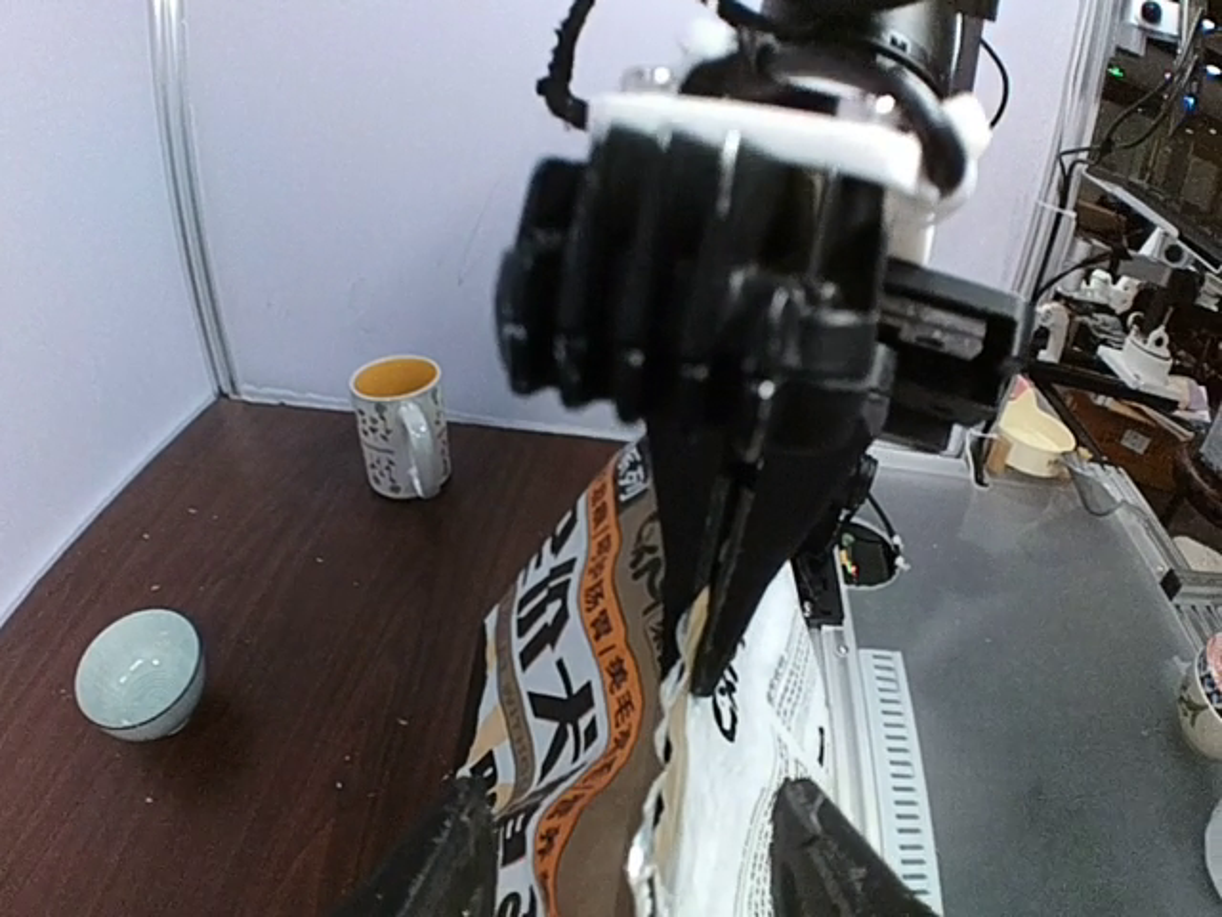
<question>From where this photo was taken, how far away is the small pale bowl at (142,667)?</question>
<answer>About 38 centimeters.</answer>
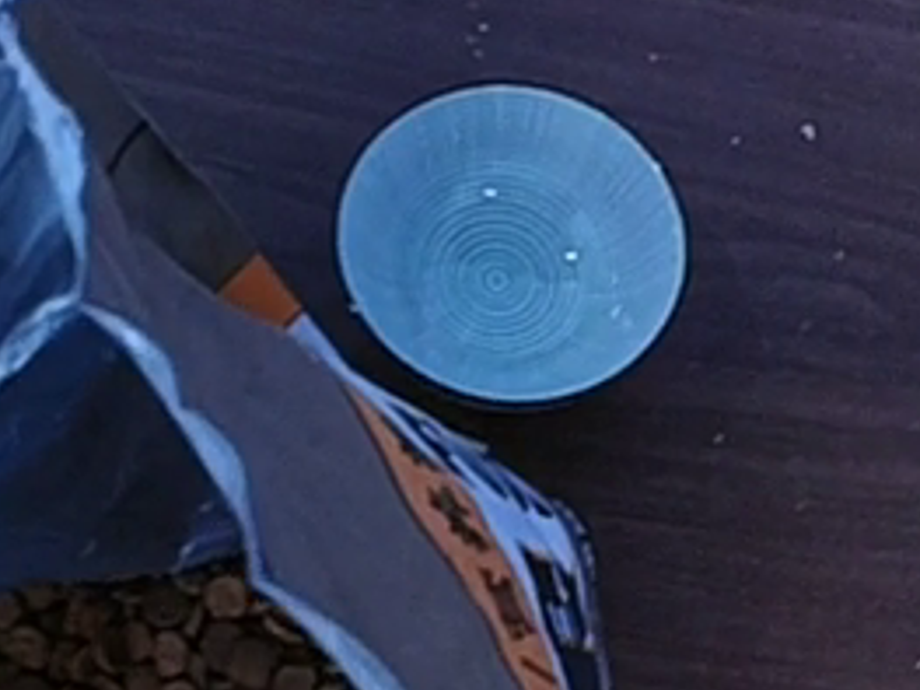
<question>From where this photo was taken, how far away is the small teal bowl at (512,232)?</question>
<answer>About 40 centimeters.</answer>
